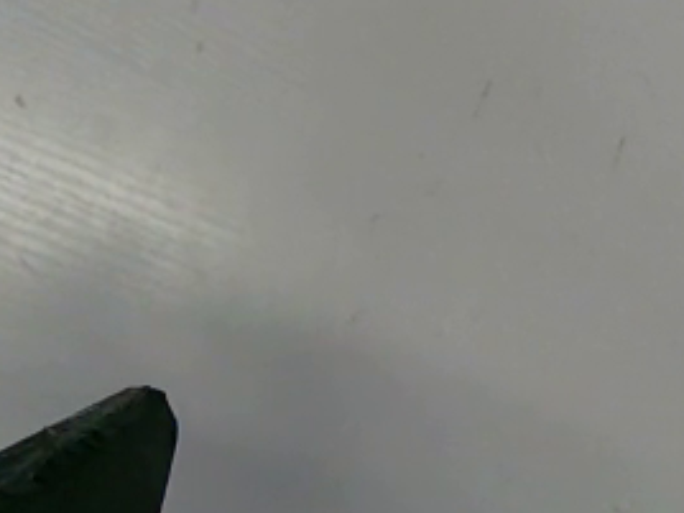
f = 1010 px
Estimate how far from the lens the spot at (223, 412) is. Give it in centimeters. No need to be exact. 38 cm
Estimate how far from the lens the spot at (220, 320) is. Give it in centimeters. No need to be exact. 38 cm
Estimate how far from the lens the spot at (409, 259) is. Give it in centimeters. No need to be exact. 39 cm
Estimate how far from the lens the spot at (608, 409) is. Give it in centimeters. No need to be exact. 41 cm
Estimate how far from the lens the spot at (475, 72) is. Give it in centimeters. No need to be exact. 40 cm
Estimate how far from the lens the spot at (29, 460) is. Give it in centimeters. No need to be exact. 11 cm
